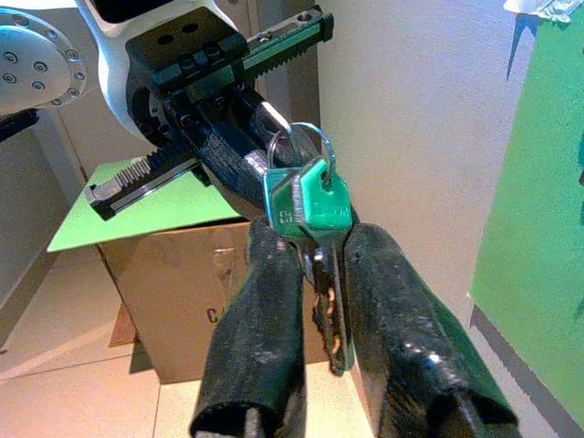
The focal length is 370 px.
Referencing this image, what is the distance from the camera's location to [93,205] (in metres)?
0.141

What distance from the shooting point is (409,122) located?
1.506 ft

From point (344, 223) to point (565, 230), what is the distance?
0.733ft

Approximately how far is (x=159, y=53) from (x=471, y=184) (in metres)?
0.316

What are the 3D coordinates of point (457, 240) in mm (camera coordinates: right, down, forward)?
(180, 27, 389)

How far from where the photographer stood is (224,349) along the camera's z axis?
0.197ft

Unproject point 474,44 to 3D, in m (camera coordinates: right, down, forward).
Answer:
(0.162, -0.151, 0.316)

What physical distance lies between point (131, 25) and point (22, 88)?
0.361ft

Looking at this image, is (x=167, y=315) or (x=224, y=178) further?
(x=167, y=315)

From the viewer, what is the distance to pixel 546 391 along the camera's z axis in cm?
29.2

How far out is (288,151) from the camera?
0.115 meters

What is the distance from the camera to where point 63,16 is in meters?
0.170

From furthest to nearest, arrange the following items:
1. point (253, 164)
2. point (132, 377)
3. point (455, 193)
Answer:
point (132, 377), point (455, 193), point (253, 164)

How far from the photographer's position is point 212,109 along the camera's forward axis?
0.131 meters

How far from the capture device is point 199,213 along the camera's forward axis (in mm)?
800

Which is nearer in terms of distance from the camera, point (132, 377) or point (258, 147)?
point (258, 147)

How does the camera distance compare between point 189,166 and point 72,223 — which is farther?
point 72,223

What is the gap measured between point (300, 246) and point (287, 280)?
0.055ft

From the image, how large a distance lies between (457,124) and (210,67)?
1.003 ft

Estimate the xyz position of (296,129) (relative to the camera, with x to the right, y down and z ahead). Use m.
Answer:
(0.002, -0.028, 0.117)

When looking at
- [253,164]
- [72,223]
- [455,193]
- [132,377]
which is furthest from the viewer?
[132,377]

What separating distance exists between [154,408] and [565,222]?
1.011 m

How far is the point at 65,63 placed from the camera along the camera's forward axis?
0.186 m
